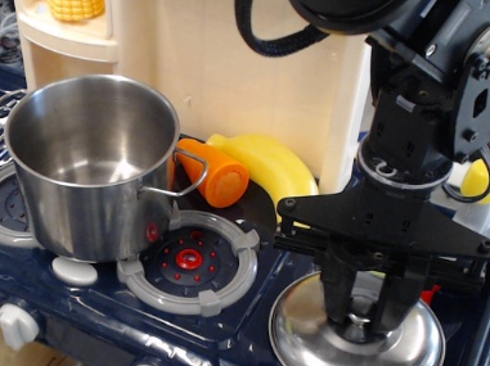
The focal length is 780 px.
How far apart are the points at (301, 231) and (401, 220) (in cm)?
5.7
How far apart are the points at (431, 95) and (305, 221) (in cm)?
9.0
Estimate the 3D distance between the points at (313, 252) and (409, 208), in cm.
6.2
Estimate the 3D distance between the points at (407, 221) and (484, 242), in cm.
4.3
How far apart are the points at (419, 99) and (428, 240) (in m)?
0.082
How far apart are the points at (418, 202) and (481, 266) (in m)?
0.056
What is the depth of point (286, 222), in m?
0.387
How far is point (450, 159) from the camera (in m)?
0.335
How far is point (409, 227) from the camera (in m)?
0.353
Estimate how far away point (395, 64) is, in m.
0.326
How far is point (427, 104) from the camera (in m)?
0.306
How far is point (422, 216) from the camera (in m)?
0.347
